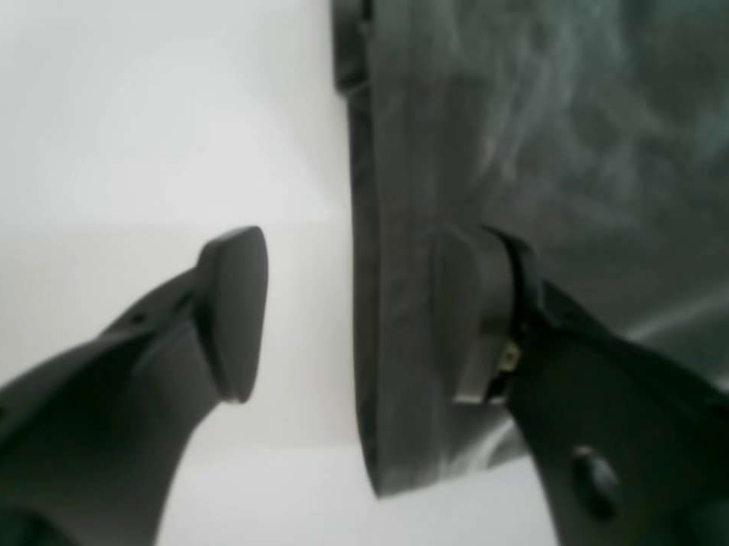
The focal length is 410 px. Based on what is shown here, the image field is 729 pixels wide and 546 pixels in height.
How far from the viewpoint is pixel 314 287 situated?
0.469 feet

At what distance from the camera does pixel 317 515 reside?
6.14 inches

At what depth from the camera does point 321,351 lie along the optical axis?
0.478 feet

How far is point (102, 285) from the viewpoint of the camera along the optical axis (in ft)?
0.49

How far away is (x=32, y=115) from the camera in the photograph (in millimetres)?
144

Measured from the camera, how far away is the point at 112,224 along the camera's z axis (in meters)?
0.15

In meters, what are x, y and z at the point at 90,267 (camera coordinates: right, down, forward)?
(-0.100, -0.002, 0.150)

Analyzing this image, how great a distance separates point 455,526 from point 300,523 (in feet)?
0.19

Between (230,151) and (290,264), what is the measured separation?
4.3 centimetres

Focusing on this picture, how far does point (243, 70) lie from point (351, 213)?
0.192 feet

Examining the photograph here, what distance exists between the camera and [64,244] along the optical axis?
15.0 centimetres

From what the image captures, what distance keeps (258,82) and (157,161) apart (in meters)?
0.04

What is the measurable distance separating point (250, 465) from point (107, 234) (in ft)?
0.33

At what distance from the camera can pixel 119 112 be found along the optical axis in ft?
0.46

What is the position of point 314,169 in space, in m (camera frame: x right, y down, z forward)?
(-0.017, -0.034, 0.137)

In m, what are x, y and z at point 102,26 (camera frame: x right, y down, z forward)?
(-0.087, -0.082, 0.136)

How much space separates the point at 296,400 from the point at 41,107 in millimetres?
137

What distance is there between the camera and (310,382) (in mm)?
148
